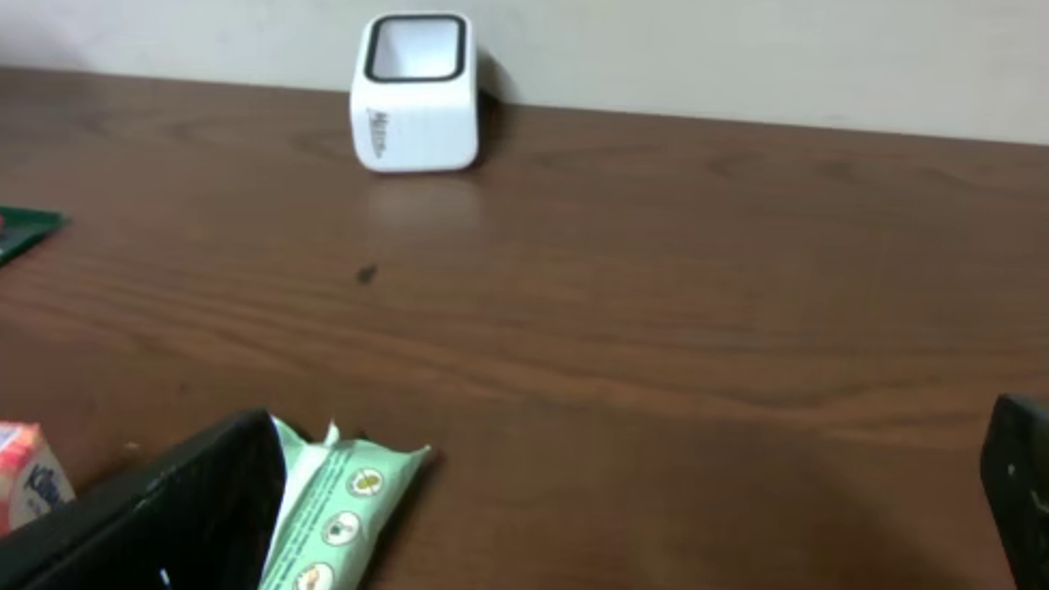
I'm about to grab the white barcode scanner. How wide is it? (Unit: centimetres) 8.8
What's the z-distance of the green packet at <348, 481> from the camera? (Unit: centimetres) 25.4
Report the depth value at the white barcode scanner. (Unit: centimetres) 48.7
